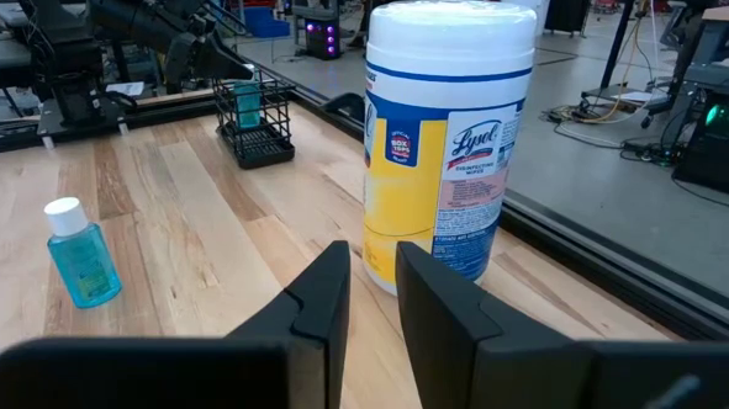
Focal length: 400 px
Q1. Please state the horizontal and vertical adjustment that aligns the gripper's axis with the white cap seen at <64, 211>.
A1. Left 20.3 cm, then down 5.9 cm.

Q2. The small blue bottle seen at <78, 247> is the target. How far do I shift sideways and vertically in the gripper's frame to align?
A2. Left 20.2 cm, then down 8.9 cm.

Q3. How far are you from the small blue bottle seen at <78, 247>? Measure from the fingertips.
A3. 27.4 cm.

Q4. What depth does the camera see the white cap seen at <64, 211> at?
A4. 28.1 cm.

